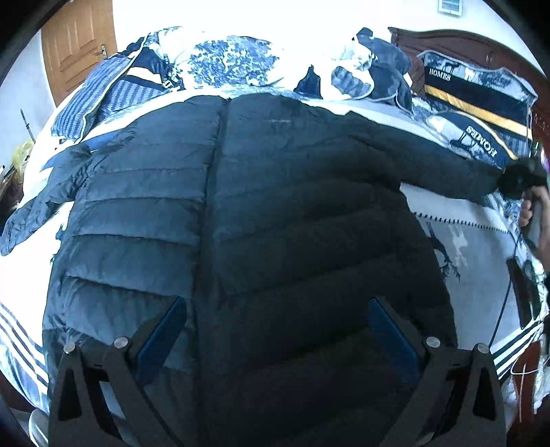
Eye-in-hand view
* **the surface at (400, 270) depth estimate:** 18.2 cm
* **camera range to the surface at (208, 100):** 37.2 cm
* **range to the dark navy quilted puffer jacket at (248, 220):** 20.6 cm
